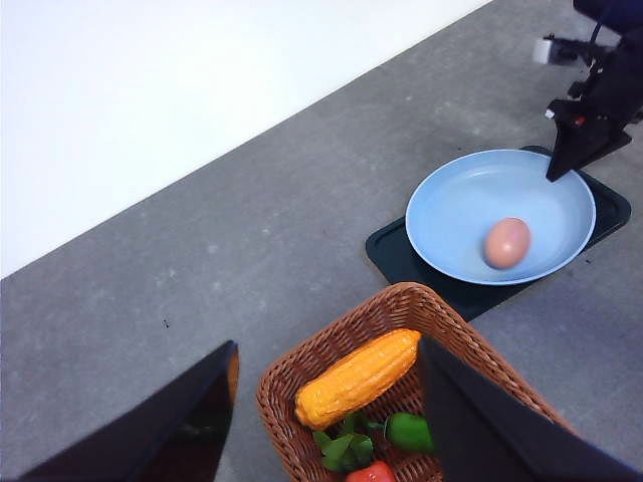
Q1. The spot at (504, 206) vs the spot at (628, 285), which is nearer the lens?
A1. The spot at (628, 285).

Q2. Would the spot at (284, 320) be farther from the viewpoint than the spot at (268, 381)?
A2. Yes.

Q3. Is the spot at (14, 134) further away from the camera than the spot at (80, 245)?
A3. No.

Q4. How far off is the spot at (455, 186) from whoever took this picture? Report lengths in cm.
A4. 60.0 centimetres.

Q5. In the actual world, the spot at (80, 245) is how far from the spot at (455, 186)? Report lengths in cm.
A5. 60.6 centimetres.

Q6. how far is the spot at (14, 134) from the spot at (284, 320) in real life
Report lengths in cm.
A6. 47.5 centimetres.

